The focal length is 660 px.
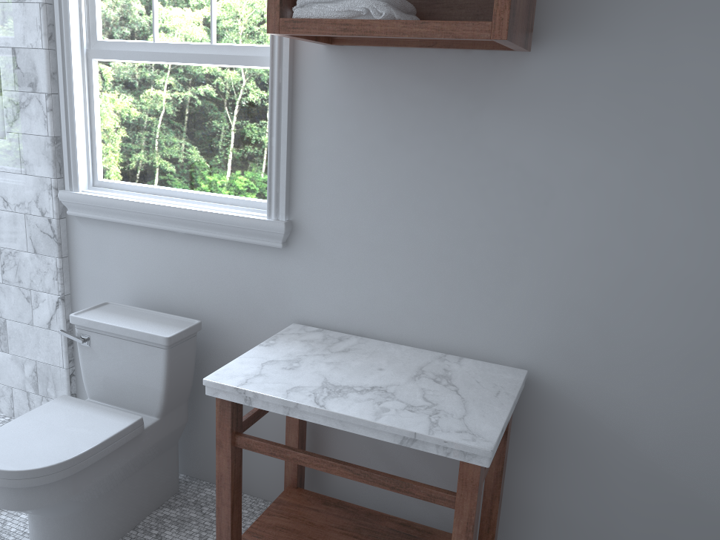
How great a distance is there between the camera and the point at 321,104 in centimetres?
213

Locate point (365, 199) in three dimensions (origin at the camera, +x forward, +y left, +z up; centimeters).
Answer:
(215, -2, 23)

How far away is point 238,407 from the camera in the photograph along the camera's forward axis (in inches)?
75.4

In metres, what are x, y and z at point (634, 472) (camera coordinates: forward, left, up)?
(2.00, -0.84, -0.62)

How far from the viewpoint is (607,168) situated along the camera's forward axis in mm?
1838

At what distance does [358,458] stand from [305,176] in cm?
102

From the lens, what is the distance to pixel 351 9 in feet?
5.47

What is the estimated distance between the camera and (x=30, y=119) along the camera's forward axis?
5148 millimetres

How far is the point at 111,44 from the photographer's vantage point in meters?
2.48

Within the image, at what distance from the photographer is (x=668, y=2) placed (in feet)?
5.55

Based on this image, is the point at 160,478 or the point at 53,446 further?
the point at 160,478

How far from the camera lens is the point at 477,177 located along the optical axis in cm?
199

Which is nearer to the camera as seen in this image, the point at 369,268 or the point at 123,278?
the point at 369,268

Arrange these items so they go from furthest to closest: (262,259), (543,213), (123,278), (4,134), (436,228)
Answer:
(4,134), (123,278), (262,259), (436,228), (543,213)

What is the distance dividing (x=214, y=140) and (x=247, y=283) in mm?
12215

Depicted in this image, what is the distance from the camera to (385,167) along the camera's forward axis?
209 cm

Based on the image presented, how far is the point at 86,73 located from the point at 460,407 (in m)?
1.88

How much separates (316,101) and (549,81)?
2.41 feet

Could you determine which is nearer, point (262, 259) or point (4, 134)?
point (262, 259)

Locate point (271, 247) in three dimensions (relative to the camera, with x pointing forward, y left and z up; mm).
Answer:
(2328, 312, 80)

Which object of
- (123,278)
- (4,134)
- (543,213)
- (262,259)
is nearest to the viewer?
(543,213)

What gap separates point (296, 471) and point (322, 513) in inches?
7.3

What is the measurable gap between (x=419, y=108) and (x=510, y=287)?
62 cm
